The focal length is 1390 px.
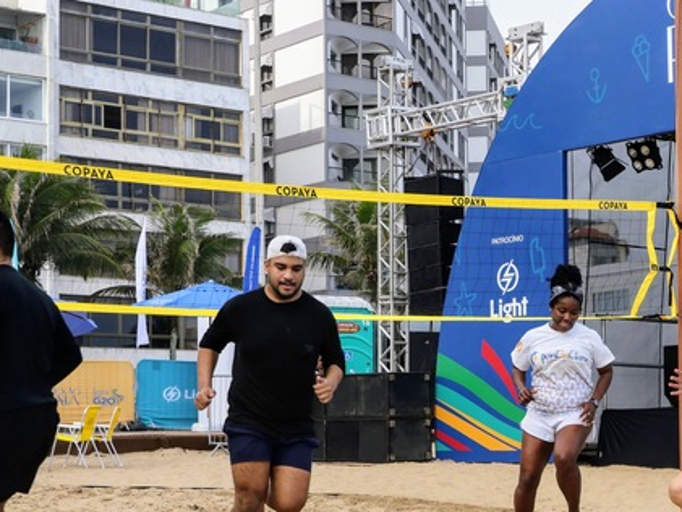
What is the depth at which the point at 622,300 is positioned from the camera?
15.2 m

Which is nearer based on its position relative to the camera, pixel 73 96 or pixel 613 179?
pixel 613 179

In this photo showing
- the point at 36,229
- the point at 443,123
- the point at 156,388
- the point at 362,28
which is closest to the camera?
the point at 443,123

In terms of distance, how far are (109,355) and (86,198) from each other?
3.76 meters

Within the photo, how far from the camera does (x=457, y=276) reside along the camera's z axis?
1489 cm

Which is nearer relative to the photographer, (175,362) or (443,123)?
(443,123)

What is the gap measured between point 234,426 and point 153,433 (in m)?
14.4

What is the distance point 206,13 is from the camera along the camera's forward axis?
39431 mm

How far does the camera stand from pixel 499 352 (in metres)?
14.1

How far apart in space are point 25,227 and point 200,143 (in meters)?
8.15

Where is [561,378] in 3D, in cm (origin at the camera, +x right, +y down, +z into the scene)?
(113, 63, 702)

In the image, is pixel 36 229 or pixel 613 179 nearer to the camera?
pixel 613 179

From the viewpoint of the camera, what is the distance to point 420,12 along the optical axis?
51.0 m

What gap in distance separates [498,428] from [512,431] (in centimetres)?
19

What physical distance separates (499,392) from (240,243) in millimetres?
25940

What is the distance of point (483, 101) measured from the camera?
15968 millimetres

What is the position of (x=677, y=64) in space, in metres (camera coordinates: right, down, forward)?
(2.13, -1.22, 8.65)

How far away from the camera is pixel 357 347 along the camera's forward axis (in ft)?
73.3

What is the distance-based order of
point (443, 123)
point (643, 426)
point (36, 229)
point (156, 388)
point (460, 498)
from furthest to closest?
point (36, 229), point (156, 388), point (443, 123), point (643, 426), point (460, 498)

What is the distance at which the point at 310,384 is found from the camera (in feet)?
18.4

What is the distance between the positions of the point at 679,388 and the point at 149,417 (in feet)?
62.6

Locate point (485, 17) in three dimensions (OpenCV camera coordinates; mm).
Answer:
(7224, -11967, 69400)

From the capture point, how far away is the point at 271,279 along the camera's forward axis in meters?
5.67
